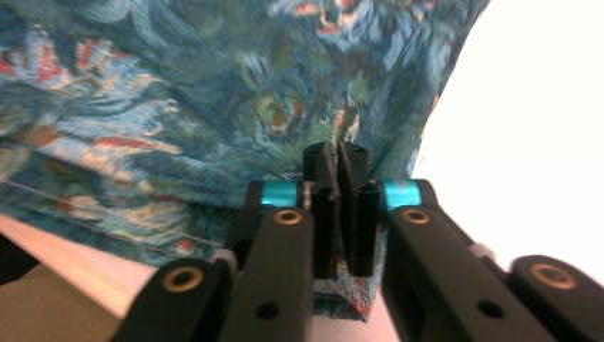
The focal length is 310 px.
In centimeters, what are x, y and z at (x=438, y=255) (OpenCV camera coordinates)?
(2.5, 1.6, 5.7)

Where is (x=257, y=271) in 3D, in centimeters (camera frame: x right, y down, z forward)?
(-0.8, 1.8, 5.5)

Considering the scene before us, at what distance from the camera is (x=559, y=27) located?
0.180 metres

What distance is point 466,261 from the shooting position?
5.5 centimetres

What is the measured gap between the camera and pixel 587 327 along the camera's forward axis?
0.150ft

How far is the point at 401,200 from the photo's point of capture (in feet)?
0.268

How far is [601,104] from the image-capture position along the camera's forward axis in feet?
0.536

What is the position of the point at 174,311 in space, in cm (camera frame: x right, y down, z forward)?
(-2.0, 2.2, 4.9)

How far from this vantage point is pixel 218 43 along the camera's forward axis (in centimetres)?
16.9

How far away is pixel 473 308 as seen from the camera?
0.046m

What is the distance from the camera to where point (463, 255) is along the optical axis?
2.24 inches

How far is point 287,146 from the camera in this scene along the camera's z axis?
0.159m
